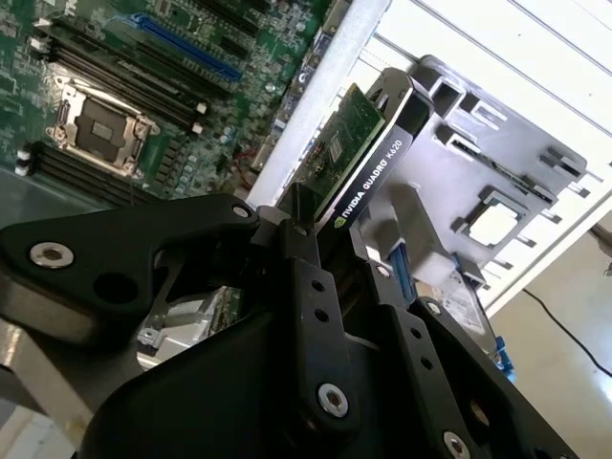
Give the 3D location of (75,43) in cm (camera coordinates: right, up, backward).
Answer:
(-20.6, 16.6, -33.5)

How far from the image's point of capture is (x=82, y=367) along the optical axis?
62 mm

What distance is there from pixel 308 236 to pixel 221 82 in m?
0.283

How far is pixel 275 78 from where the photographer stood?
34.8 centimetres

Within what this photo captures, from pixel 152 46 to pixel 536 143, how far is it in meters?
0.387

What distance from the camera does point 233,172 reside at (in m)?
0.391

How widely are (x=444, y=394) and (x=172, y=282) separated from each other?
0.217 ft

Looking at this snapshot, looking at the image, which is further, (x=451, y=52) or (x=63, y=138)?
(x=63, y=138)

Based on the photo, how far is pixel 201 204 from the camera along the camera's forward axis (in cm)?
10.1

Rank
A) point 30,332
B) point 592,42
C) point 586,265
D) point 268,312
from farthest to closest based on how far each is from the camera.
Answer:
1. point 586,265
2. point 592,42
3. point 268,312
4. point 30,332

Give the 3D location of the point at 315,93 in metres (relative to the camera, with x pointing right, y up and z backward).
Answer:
(0.006, 0.075, -0.210)

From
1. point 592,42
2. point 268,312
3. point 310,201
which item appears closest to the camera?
point 268,312

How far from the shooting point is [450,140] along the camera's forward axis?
36.5 centimetres

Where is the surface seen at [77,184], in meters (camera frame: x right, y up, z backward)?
(-0.247, 0.049, -0.407)

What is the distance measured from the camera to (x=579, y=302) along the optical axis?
5.403 ft

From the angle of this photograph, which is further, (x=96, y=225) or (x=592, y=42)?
(x=592, y=42)

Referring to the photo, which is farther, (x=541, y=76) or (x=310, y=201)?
(x=541, y=76)

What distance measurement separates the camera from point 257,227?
4.24 inches

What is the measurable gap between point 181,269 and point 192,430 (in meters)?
0.047

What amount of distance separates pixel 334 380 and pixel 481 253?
1.464 feet

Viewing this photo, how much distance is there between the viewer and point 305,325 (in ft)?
0.247

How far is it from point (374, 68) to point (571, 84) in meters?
0.194

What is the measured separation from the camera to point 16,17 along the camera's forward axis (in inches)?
12.89
